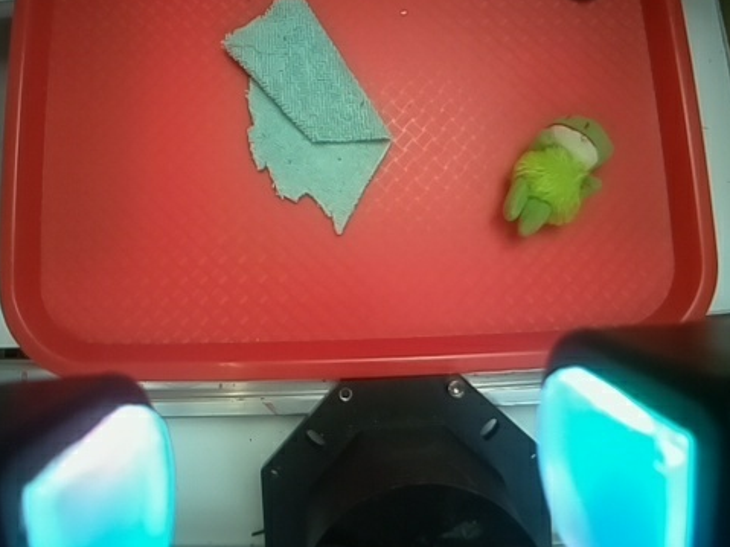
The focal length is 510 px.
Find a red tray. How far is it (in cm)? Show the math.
Location: (352, 290)
Opposite edges: (5, 137), (697, 115)
Size in pixels = √((697 - 5)² + (137 - 115)²) = 692 px
Physical size ≈ 42.1 cm
Distance = focal length · physical size / size in pixels = 510 · 42.1 / 692 = 31.0 cm
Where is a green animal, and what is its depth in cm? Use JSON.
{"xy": [555, 174], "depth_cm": 28.0}
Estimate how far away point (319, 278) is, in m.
0.300
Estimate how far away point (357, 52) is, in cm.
31.5
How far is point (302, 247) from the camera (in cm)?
30.2
